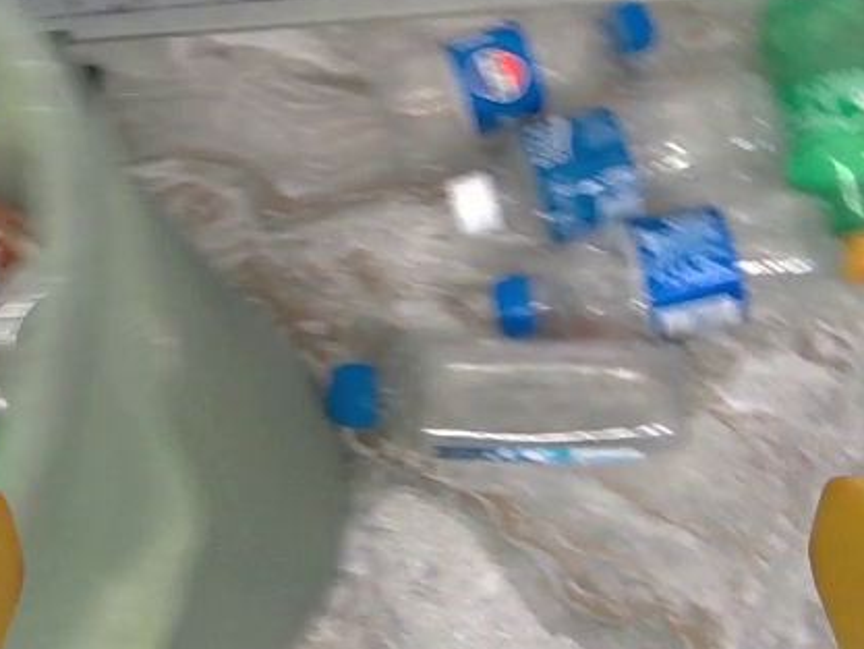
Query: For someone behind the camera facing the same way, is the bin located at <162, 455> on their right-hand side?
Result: No
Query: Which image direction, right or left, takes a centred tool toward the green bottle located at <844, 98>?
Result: Right
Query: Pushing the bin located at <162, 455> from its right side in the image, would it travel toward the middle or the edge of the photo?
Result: The edge
